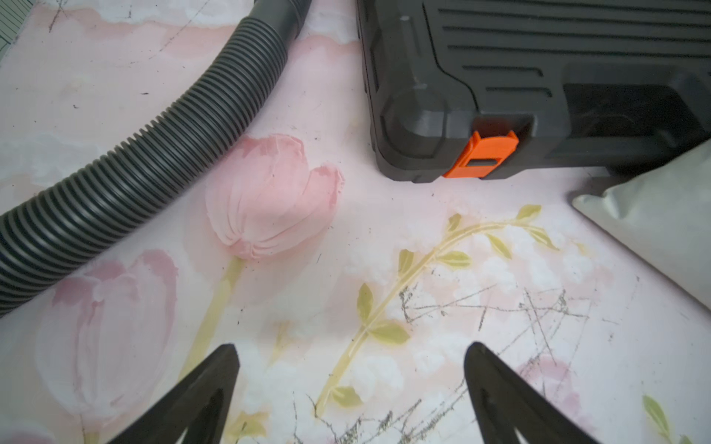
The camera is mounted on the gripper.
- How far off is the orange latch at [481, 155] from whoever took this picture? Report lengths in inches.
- 7.0 in.
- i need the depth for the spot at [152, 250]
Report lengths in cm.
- About 18.6 cm from the camera.
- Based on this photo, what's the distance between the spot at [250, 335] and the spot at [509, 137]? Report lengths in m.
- They're about 0.221 m apart.
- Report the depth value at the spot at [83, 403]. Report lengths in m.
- Looks like 0.155 m.
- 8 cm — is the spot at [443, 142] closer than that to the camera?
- no
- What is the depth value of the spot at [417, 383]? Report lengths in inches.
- Maybe 7.0 in.
